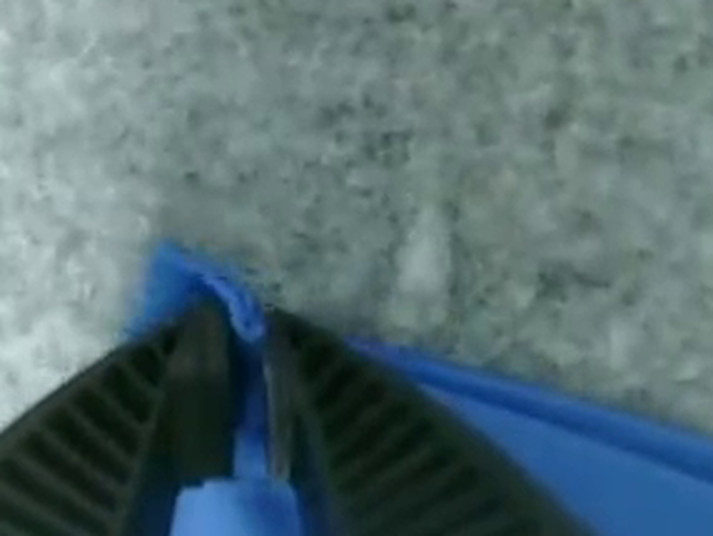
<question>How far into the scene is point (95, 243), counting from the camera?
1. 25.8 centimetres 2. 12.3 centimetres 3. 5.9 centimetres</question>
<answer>2</answer>
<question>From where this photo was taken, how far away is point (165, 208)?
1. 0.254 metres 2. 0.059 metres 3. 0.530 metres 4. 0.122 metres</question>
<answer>4</answer>
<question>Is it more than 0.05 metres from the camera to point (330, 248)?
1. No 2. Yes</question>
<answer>2</answer>
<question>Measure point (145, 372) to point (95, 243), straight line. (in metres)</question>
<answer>0.016 metres</answer>
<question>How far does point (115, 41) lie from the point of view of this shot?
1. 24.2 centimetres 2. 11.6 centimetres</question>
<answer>2</answer>
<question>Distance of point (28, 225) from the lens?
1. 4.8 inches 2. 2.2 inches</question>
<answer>1</answer>
